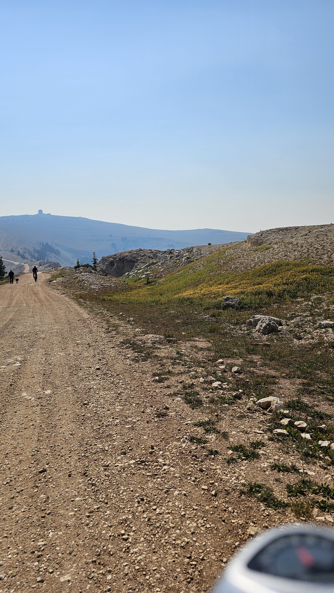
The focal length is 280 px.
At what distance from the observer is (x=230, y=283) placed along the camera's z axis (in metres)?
30.6

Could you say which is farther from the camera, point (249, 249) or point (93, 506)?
point (249, 249)

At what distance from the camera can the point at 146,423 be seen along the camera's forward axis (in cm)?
813

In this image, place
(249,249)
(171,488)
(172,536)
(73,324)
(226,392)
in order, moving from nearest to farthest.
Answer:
1. (172,536)
2. (171,488)
3. (226,392)
4. (73,324)
5. (249,249)

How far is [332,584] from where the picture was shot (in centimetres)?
229

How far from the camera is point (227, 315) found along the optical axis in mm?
20500

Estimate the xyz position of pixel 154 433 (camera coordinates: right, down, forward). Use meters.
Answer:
(-0.35, 3.79, 7.67)

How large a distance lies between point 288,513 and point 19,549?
187 inches

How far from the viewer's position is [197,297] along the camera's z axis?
89.3ft

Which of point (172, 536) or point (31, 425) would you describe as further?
point (31, 425)

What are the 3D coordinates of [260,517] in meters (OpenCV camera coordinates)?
(1.69, 4.01, 5.01)

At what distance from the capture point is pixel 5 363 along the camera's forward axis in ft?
42.2

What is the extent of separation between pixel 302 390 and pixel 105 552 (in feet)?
25.0

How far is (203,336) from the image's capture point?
1667 cm

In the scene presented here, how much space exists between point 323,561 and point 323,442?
4845 millimetres

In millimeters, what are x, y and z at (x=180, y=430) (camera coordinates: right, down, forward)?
(378, 3733, 7719)

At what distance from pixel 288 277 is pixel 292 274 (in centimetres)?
88

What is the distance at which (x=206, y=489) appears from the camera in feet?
18.9

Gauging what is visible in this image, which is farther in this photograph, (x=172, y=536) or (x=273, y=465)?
(x=273, y=465)

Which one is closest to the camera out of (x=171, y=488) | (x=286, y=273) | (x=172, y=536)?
(x=172, y=536)

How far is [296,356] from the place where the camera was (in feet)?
42.4

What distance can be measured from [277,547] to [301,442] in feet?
14.9

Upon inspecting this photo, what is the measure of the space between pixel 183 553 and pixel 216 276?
3222 cm
